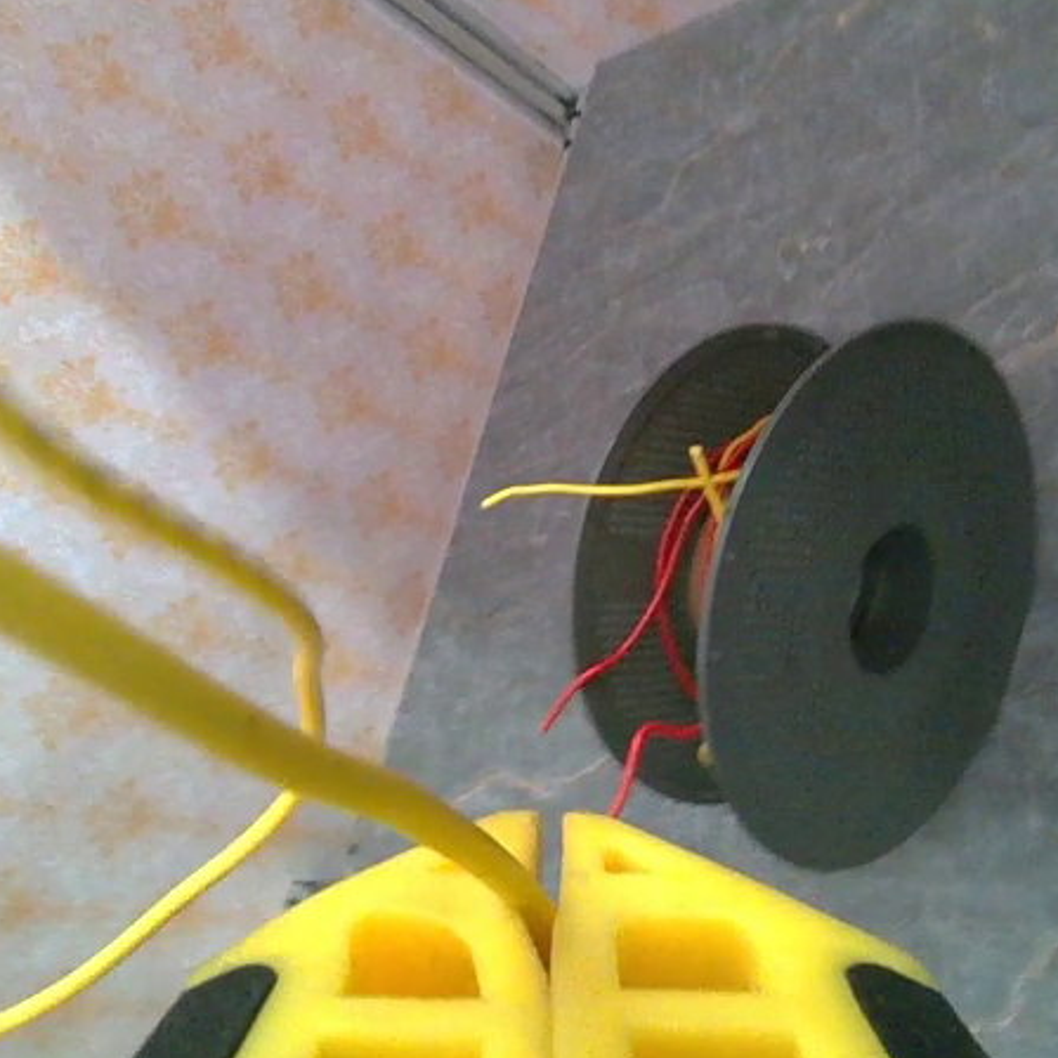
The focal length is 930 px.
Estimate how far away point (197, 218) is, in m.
0.681
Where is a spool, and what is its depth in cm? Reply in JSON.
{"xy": [848, 615], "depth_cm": 31.1}
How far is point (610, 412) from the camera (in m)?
0.643
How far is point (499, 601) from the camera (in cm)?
67.4
